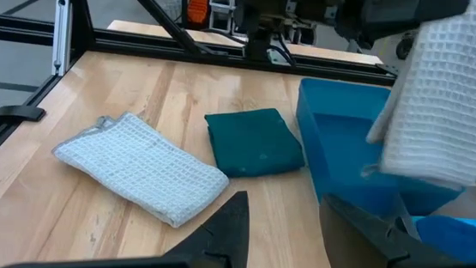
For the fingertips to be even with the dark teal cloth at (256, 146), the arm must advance 294mm.
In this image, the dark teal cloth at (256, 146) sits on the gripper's left.
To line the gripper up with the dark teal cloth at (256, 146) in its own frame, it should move 20mm left and 76mm down.
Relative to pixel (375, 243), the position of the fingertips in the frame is higher.
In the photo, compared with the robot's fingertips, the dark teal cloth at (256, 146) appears higher.
